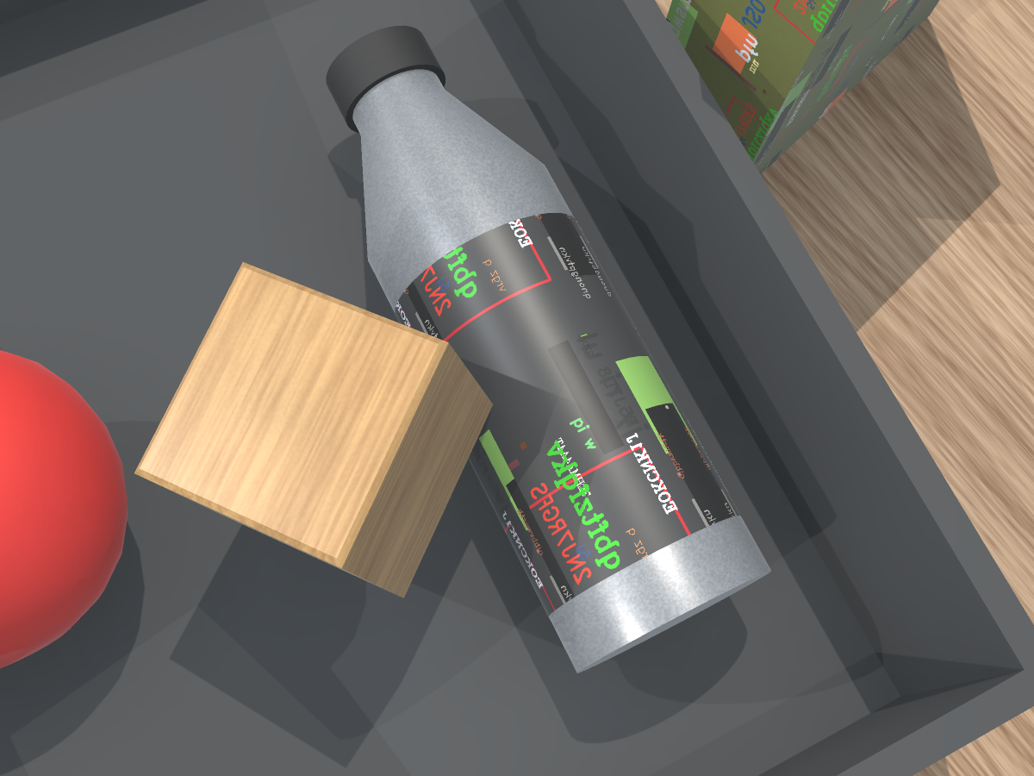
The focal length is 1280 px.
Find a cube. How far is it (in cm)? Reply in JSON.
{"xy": [320, 428], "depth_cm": 25.9}
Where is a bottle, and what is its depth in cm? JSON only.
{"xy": [542, 361], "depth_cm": 30.3}
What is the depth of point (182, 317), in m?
0.35
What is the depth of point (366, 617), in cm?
33.3
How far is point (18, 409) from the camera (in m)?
0.27
